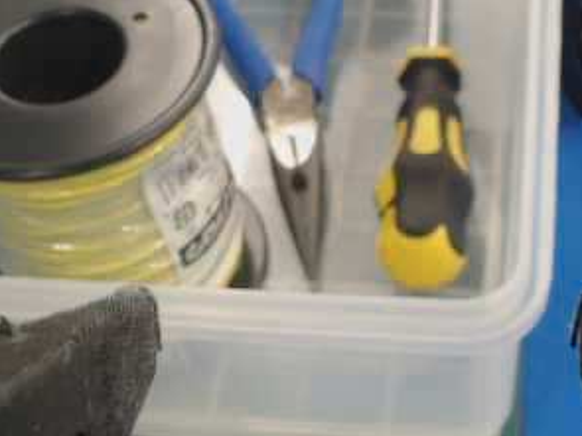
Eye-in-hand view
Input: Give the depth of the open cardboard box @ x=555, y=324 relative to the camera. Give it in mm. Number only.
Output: Not in frame.
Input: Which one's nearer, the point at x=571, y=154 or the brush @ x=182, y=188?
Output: Brush not found.
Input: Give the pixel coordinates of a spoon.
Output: Not in the image.
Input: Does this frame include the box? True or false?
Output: True.
